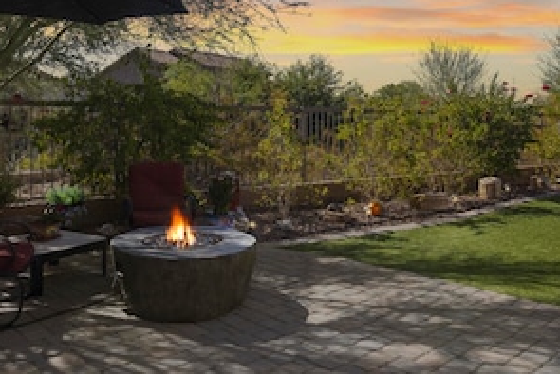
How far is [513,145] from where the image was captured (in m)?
12.7

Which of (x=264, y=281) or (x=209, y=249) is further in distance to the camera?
(x=264, y=281)

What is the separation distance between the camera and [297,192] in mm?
10758

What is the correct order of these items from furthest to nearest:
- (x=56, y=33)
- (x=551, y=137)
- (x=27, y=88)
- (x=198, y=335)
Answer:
(x=551, y=137) → (x=27, y=88) → (x=56, y=33) → (x=198, y=335)

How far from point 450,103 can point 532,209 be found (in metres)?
2.74

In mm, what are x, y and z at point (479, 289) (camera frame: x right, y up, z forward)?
(2020, -1012, 6083)

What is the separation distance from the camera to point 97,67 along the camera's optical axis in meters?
8.55

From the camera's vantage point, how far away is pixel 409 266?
704cm

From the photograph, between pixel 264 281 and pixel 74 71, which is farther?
pixel 74 71

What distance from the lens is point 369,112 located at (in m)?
11.2

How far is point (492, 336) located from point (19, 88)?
9.07 m

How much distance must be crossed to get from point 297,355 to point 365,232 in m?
4.92

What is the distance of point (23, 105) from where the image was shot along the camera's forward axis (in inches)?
318

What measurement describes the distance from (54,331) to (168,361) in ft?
3.93

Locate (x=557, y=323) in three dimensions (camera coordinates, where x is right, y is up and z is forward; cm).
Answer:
(234, -113, 507)

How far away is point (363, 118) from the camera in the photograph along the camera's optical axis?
11.0 m

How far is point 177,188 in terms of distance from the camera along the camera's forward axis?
7.71 meters

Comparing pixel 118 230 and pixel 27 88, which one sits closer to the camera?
pixel 118 230

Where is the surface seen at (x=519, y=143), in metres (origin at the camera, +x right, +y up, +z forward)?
(5.25, 0.98, 12.79)

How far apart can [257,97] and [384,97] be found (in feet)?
8.24

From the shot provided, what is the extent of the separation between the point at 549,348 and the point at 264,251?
4012mm

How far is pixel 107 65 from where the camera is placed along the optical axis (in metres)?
8.67

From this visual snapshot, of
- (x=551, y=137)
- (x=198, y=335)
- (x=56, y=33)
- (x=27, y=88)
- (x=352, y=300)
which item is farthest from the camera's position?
(x=551, y=137)
